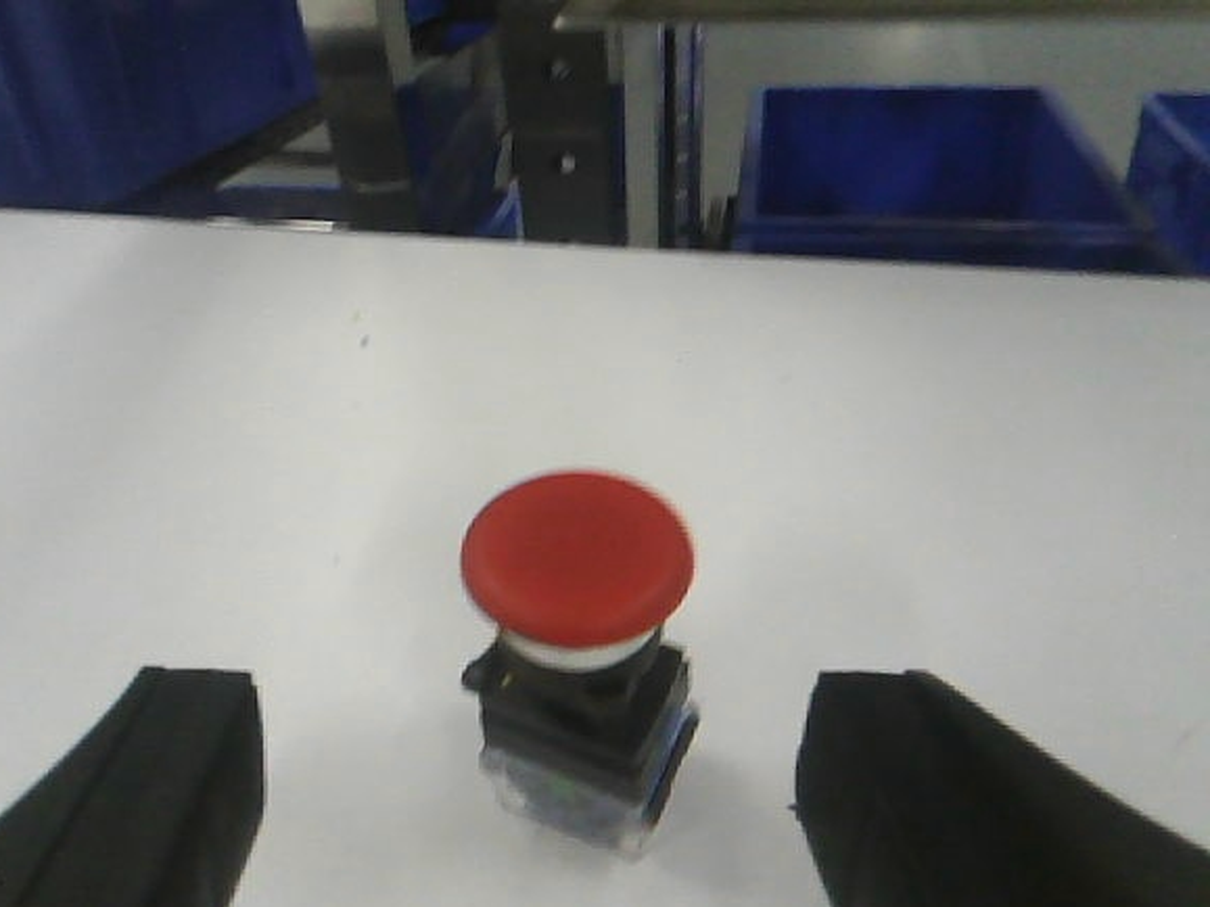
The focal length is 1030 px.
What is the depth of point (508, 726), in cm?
16.2
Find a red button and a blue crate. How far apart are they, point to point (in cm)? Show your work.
Red button: at (575, 559), depth ≈ 14.7 cm
Blue crate: at (9, 103), depth ≈ 49.6 cm
Offset in the image plane ≈ 31.6 cm
Depth offset = 49.6 − 14.7 = 34.9 cm
Distance = √(offset in the image plane² + depth offset²) = √(31.6² + 34.9²) = 47.1 cm
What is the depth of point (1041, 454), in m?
0.26
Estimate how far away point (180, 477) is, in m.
0.29
